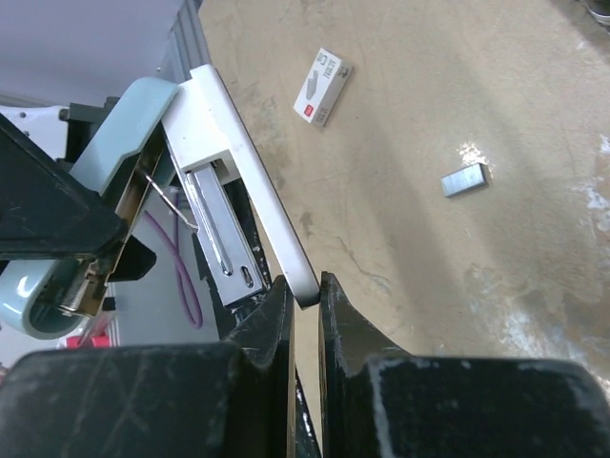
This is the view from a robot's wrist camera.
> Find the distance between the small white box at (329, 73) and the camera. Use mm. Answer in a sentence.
Relative to the camera, the small white box at (329, 73) sits at a depth of 291 millimeters.
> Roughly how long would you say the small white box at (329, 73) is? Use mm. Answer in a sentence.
End to end, the small white box at (329, 73) spans about 53 millimeters.
